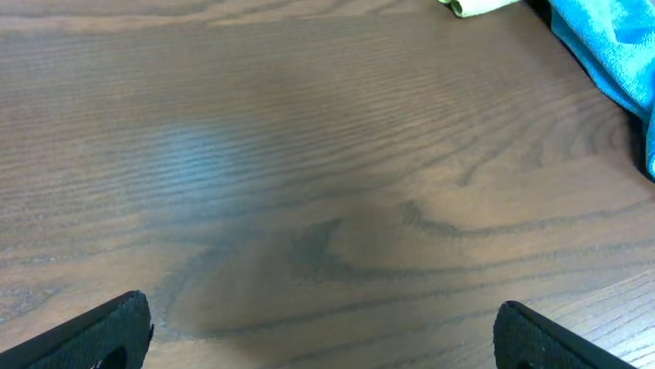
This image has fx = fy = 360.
What's the distance to the blue cloth at (614, 32) from the camera position, in centimeters? Answer: I'd estimate 32.9 centimeters.
what correction lines the end effector up with the blue cloth at (614, 32)? horizontal and vertical
In centimeters, please. Answer: Correction is 27.2 centimeters to the right and 7.4 centimeters up.
